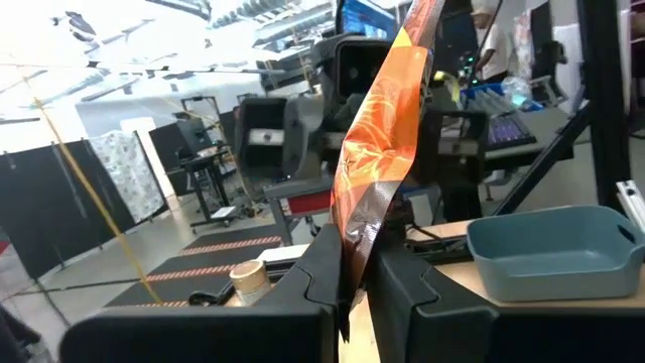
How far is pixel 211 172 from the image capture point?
443.7 centimetres

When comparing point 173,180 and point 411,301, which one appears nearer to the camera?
point 411,301

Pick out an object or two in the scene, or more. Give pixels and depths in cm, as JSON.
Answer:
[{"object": "orange packet", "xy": [381, 151], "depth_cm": 9.5}]

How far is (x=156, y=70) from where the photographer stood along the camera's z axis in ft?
16.112

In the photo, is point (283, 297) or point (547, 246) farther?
point (547, 246)

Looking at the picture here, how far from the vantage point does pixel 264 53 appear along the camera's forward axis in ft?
15.933

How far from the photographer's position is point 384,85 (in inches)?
3.98

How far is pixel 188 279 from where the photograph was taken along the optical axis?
299.4 cm

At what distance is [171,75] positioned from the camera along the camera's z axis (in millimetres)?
4972

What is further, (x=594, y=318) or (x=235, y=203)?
(x=235, y=203)

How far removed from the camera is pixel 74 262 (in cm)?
456.2

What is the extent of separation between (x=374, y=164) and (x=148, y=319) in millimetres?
71

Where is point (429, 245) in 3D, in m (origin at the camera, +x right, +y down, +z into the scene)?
(0.210, 0.122, 0.652)

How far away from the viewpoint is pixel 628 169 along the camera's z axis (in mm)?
504

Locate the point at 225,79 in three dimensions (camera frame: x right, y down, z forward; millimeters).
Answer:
(-1530, -1618, 4992)

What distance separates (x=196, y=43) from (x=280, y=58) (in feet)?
4.097

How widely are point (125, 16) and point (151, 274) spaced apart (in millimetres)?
3412

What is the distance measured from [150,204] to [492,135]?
5873mm
